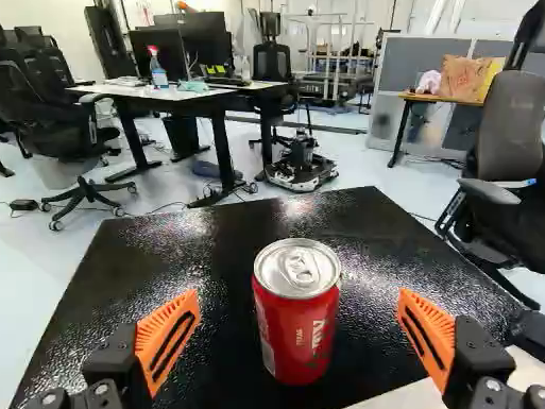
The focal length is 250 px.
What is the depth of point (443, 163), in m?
3.04
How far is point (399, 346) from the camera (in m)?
0.22
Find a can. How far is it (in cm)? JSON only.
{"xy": [295, 277], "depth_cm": 15.0}
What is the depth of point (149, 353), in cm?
12.3
